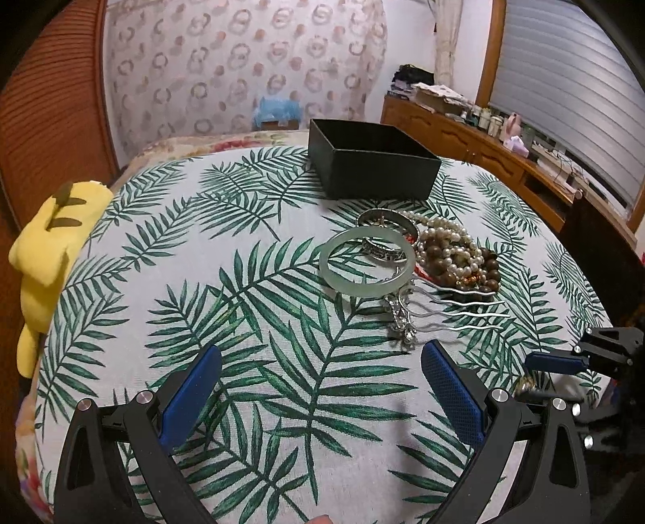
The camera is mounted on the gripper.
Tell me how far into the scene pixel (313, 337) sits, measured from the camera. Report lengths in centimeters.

14.9

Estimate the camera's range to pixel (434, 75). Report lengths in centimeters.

147.8

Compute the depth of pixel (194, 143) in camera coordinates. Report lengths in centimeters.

106.6

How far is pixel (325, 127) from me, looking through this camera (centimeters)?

29.2

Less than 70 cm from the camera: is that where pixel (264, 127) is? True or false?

false

